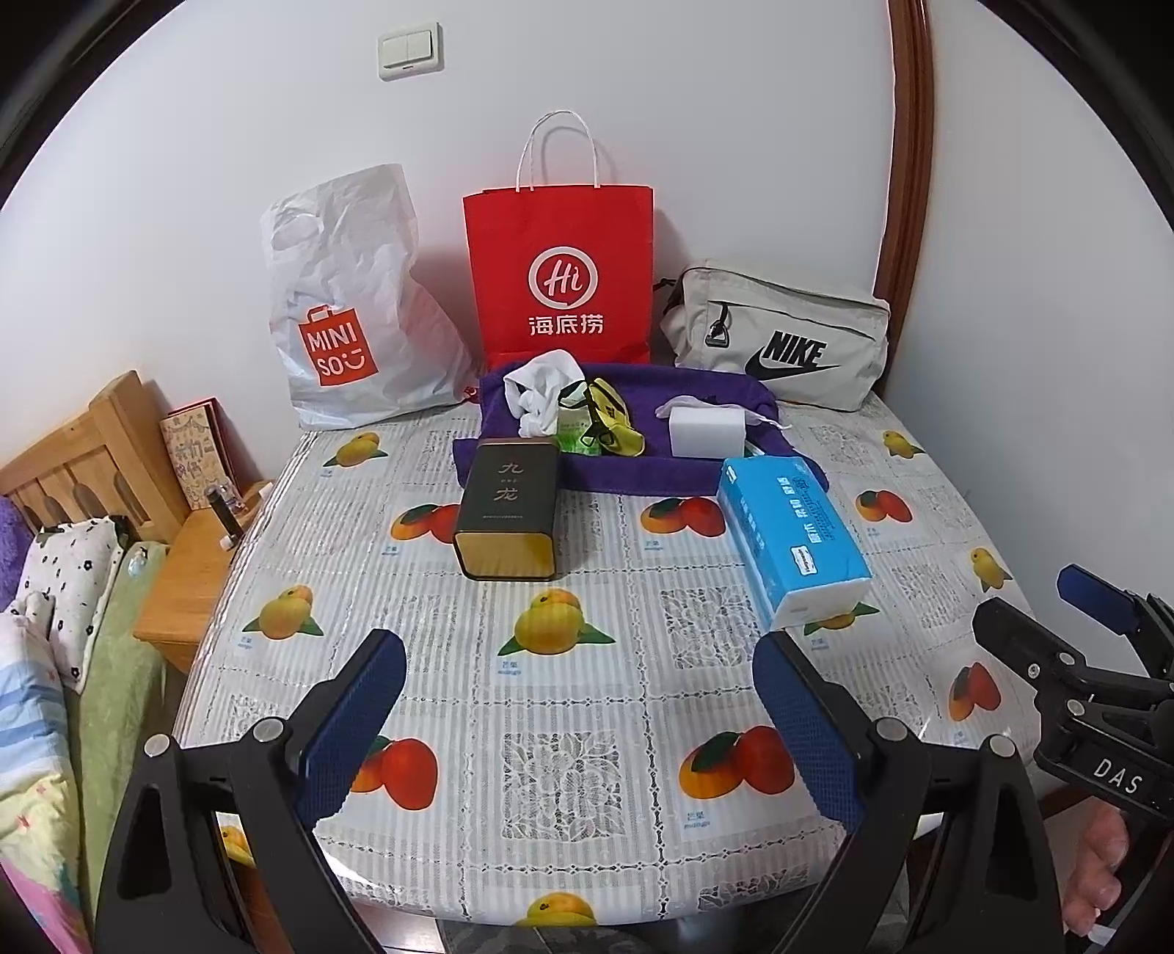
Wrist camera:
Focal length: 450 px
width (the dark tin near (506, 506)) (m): 0.08
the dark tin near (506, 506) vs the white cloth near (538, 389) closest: dark tin
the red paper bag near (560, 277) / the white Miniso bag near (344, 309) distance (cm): 26
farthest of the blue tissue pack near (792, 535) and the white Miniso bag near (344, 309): white Miniso bag
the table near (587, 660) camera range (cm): 32
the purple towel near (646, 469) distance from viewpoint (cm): 44
